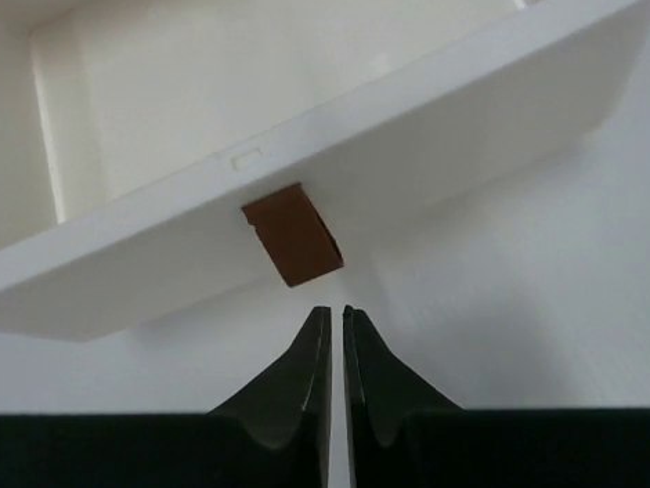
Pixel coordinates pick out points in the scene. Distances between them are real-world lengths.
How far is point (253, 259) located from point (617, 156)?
0.188 meters

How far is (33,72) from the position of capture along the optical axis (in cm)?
31.9

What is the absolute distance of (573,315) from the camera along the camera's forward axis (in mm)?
249

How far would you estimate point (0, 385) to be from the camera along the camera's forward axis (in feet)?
1.068

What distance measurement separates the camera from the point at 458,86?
0.156 meters

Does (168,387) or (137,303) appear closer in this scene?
(137,303)

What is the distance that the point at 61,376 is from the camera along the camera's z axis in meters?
0.316

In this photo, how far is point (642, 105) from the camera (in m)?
0.271

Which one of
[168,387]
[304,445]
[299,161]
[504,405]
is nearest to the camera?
[304,445]

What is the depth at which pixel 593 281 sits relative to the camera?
25.1 cm

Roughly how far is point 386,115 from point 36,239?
0.118 m

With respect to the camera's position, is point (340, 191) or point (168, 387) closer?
point (340, 191)

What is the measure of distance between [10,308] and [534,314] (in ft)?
0.714

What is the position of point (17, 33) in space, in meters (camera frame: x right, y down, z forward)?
(-0.173, -0.119, 0.312)

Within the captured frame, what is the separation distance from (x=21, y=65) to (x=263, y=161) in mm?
224

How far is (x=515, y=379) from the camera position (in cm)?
24.8

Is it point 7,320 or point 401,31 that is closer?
point 7,320

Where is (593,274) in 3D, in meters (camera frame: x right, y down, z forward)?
(0.128, 0.014, 0.252)

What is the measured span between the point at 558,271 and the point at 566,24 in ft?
0.455

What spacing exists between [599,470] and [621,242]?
0.836ft

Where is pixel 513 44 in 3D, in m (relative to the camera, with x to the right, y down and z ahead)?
(0.054, -0.057, 0.152)

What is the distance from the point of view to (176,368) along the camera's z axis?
0.297 meters

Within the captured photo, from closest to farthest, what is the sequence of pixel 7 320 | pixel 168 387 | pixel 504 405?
pixel 7 320 < pixel 504 405 < pixel 168 387
